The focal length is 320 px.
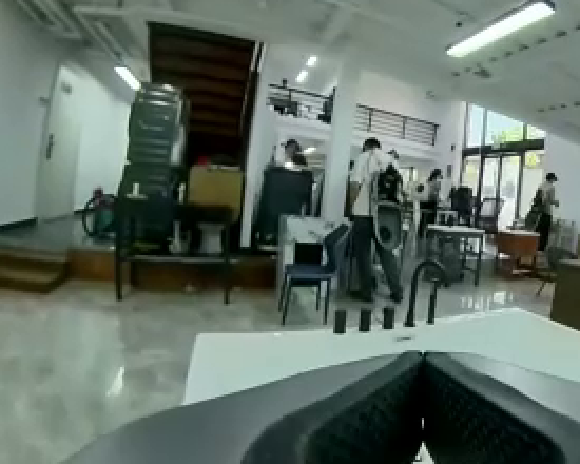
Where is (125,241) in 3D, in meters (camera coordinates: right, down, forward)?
(-1.535, 0.106, 3.082)

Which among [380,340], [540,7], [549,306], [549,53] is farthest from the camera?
[549,306]

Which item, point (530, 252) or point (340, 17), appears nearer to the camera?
point (340, 17)

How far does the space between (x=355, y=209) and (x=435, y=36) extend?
78.78 inches

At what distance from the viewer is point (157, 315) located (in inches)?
103.88

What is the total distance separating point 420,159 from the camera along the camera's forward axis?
4219 mm

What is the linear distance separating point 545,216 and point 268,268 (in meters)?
3.976

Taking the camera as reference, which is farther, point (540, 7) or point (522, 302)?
point (522, 302)

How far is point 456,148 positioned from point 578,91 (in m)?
1.957

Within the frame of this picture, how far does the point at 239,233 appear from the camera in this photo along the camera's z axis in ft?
11.849

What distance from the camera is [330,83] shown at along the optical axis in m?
4.264

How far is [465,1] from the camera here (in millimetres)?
1944

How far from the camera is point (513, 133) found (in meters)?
3.753

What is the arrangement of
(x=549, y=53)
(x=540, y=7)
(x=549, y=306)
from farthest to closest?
(x=549, y=306) → (x=549, y=53) → (x=540, y=7)

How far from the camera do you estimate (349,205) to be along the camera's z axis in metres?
3.475

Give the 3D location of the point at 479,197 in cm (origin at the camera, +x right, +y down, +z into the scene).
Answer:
(271.3, -47.9, 401.9)

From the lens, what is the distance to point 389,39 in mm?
3080

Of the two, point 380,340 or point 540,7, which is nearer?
point 380,340

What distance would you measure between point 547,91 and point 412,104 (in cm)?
198.8

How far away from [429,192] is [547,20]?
8.846 ft

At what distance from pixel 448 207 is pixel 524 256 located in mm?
1428

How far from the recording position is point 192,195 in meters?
3.236

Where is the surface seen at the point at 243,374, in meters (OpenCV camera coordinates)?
(-0.144, 0.394, 0.909)
